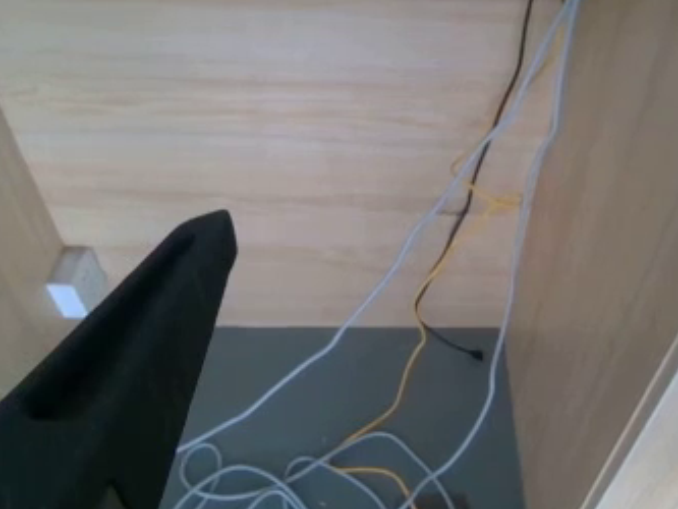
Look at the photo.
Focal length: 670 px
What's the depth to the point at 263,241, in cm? 115.9 centimeters or so.
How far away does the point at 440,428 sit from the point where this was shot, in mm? Looks like 1145 millimeters.
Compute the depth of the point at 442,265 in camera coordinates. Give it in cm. The depth is 115.2 centimeters.
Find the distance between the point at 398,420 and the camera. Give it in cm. It's roughly 116.0 centimeters from the lens.
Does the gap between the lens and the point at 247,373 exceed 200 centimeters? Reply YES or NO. NO
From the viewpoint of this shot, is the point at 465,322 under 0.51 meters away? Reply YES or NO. NO
